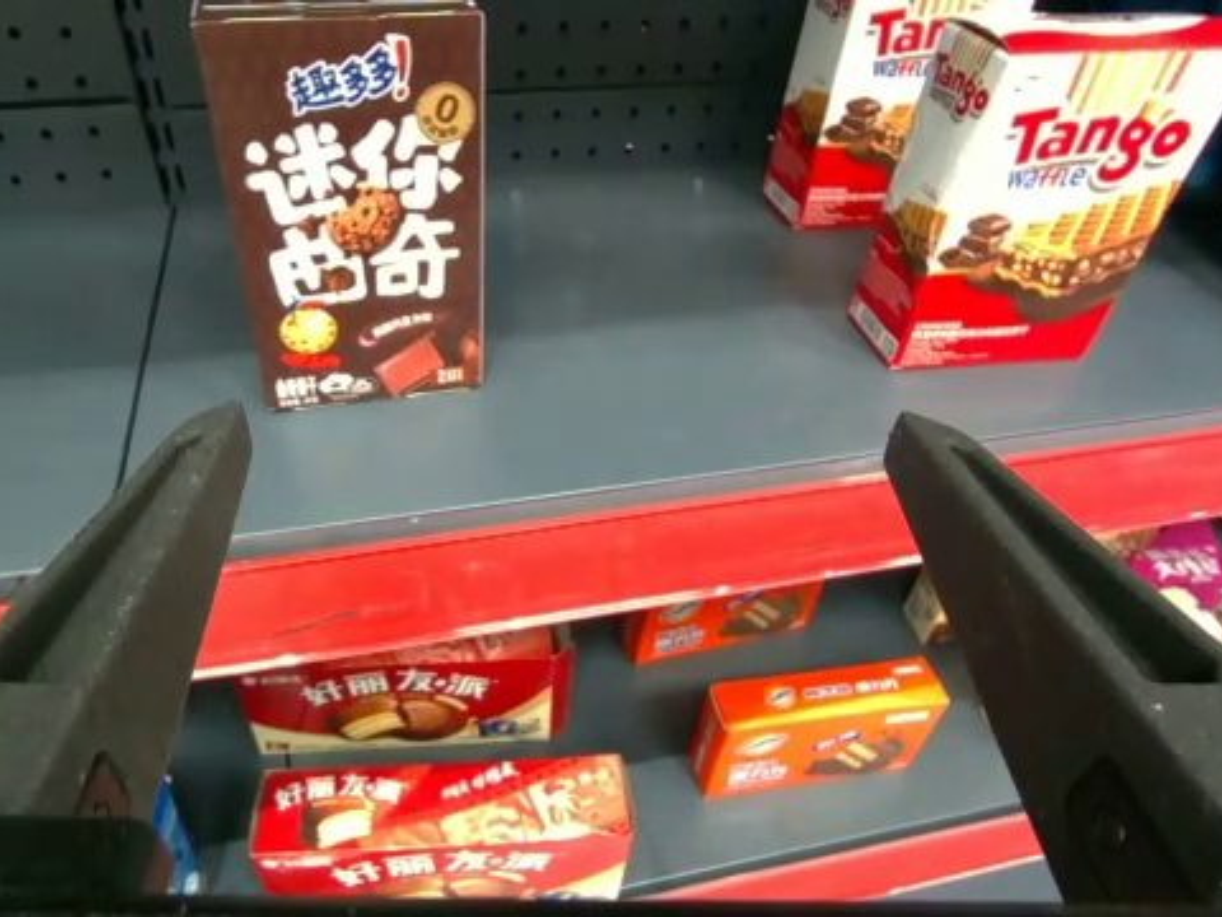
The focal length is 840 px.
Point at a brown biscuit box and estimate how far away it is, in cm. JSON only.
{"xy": [342, 192], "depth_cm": 25.8}
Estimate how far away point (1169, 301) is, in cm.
35.9
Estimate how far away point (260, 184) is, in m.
0.253
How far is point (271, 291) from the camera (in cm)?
27.4
